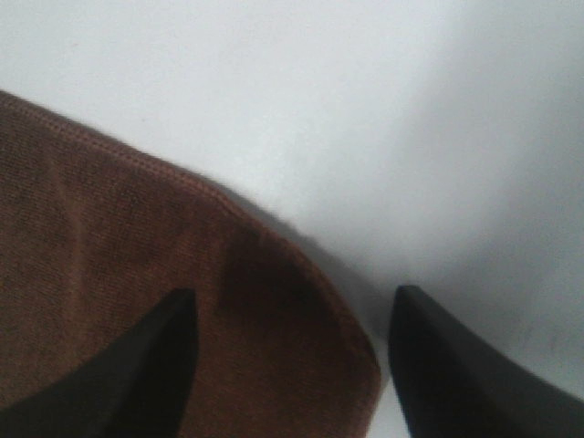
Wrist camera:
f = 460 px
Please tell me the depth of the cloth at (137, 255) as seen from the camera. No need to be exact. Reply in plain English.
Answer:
Looks like 149 millimetres.
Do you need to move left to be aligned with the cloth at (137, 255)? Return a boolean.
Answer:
True
